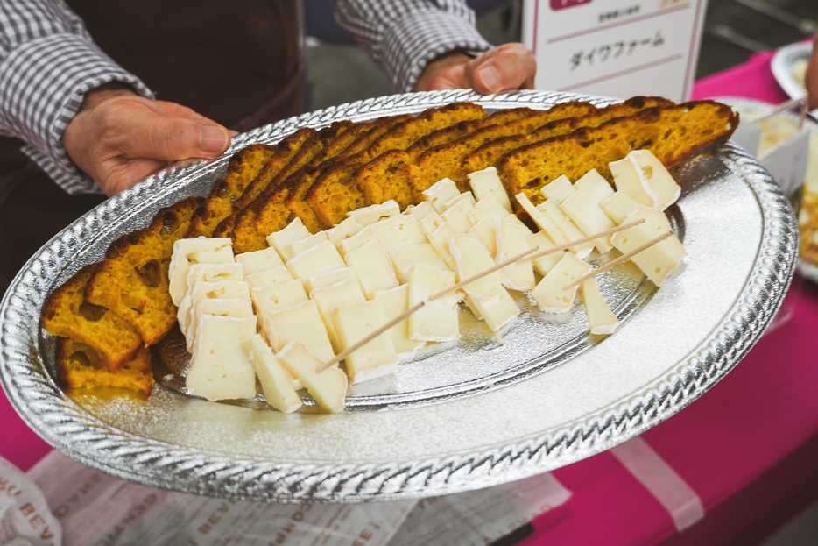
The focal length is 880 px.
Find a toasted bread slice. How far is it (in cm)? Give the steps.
Position in the image: (618, 143)
Endpoints: (501, 174), (737, 115)
Apparent size = √((737 - 501)² + (174 - 115)²) = 243 px
Real size ≈ 17.0 cm
Distance from the camera = focal length · real size / apparent size = 880 · 17.0 / 243 = 61.6 cm
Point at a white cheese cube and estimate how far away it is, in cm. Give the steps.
Position in the image: (222, 358)
Endpoints: (219, 399), (225, 316)
Apparent size = √((225 - 219)² + (399 - 316)²) = 83 px
Real size ≈ 4.7 cm
Distance from the camera = focal length · real size / apparent size = 880 · 4.7 / 83 = 49.8 cm
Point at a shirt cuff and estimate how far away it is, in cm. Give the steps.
Position in the image: (426, 44)
Endpoints: (384, 62), (473, 23)
Apparent size = √((473 - 384)² + (62 - 23)²) = 97 px
Real size ≈ 8.8 cm
Distance from the camera = focal length · real size / apparent size = 880 · 8.8 / 97 = 79.8 cm
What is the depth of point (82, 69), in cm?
65.4
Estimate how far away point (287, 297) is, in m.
0.524
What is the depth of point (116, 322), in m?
0.530
